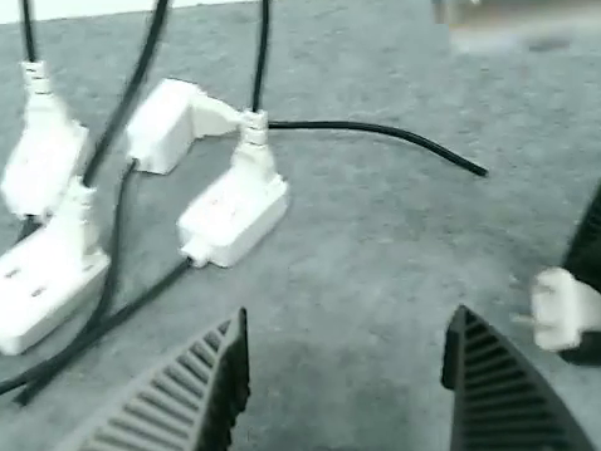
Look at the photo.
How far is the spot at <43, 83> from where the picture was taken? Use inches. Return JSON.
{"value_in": 9}
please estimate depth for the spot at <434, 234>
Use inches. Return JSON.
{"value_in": 9}
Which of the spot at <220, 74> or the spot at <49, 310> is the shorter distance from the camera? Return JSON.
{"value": "spot at <49, 310>"}
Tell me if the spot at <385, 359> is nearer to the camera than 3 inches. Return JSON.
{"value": false}
